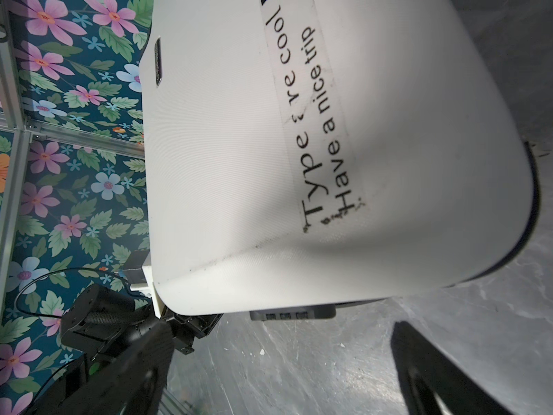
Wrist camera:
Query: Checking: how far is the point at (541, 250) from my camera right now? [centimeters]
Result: Around 19.0 centimeters.
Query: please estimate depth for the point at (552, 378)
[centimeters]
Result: It's about 18.2 centimeters away.
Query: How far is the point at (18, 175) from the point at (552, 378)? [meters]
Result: Roughly 1.041 meters in a straight line.
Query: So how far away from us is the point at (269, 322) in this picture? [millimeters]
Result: 420 millimeters, roughly.
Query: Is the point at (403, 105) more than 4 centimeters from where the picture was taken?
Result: yep
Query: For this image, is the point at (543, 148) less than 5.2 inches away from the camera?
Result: nope
